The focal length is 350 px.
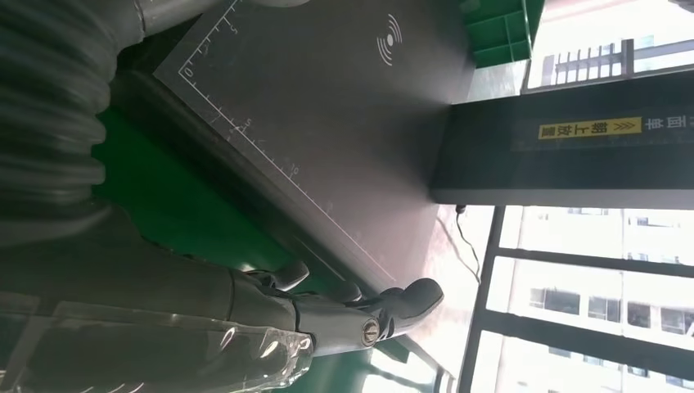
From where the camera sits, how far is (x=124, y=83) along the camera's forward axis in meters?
0.189

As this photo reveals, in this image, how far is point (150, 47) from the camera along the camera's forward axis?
0.629 feet

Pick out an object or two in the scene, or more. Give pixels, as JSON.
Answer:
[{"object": "plate", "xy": [327, 139]}]
